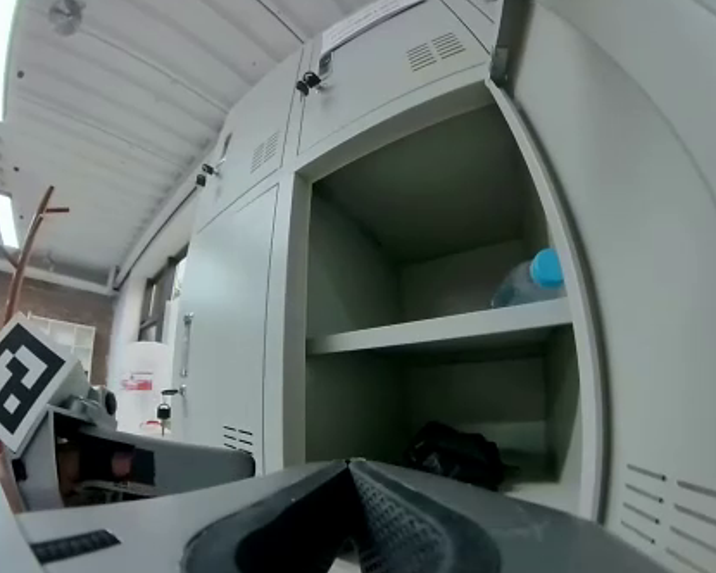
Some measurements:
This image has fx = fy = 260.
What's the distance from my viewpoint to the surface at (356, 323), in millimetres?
418 millimetres
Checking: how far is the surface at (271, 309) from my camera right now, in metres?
0.274 metres
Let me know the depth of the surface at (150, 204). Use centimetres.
244.5 centimetres
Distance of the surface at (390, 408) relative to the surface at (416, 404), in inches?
4.7 inches
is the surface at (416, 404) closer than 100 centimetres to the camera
Yes
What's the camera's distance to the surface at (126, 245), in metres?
3.047 metres
